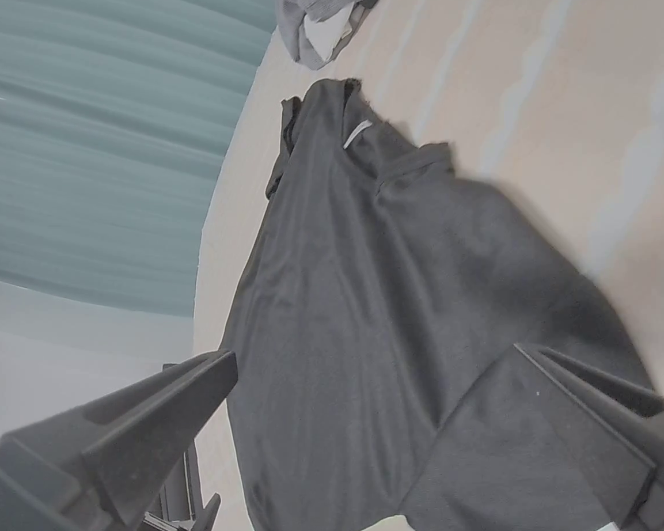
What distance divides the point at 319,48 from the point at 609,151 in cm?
38.2

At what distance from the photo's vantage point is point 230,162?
112.5 cm

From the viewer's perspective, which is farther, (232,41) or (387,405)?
(232,41)

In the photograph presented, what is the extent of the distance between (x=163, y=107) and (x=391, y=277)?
5.719 ft

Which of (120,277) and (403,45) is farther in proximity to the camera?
(120,277)

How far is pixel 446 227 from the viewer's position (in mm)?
154

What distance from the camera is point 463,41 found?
0.157 meters

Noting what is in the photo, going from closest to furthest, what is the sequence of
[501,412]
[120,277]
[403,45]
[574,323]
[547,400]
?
[547,400] < [574,323] < [501,412] < [403,45] < [120,277]

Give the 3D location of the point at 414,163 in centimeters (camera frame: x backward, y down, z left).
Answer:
(-17.6, -6.4, -5.2)

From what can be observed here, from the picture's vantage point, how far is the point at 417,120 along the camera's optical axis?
197 mm

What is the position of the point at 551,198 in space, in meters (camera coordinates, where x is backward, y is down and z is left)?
(-0.112, -0.027, -0.100)

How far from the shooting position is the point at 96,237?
1.853m

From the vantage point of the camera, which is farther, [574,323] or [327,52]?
[327,52]

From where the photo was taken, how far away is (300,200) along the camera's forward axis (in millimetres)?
360

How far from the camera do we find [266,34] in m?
1.225

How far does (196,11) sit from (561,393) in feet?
5.724

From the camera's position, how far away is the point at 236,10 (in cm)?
109.8

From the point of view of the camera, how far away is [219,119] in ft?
4.959

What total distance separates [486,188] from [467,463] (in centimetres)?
13.7

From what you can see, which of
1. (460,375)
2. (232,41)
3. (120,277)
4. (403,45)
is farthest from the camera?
(120,277)

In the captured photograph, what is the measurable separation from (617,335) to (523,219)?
0.207ft

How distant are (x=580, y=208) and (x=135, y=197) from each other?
2.169 metres

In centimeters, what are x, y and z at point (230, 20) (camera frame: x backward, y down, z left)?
(-113.0, -117.0, 54.6)
